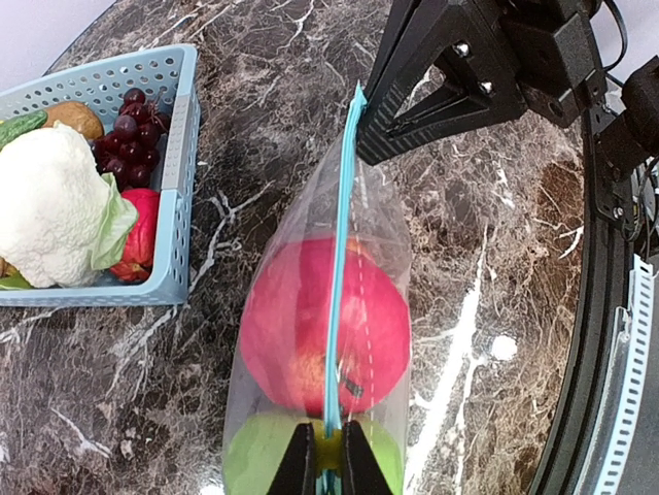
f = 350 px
Q: How far does the camera sit from point (x=56, y=310)?
A: 36.8 cm
B: 25.2 cm
A: B
Q: Say the depth of point (x=543, y=253).
A: 58.9 cm
B: 29.0 cm
A: B
Q: Work out how far point (x=84, y=347) is from the camera's viewpoint.
A: 16.3 cm
B: 24.5 cm
A: B
Q: Give the depth of point (x=459, y=295) relative to the camera.
A: 27.5 cm
B: 39.1 cm
A: A
Q: distance from camera to point (x=534, y=282)?
A: 12.9 cm
B: 60.9 cm
C: 28.1 cm
D: 132.0 cm
A: C
Q: Let me know the depth of point (x=117, y=227).
A: 16.9 cm
B: 11.9 cm
A: A
Q: Where along the depth axis is point (x=508, y=271), counting from the camera?
A: 57.9 cm
B: 28.3 cm
A: B
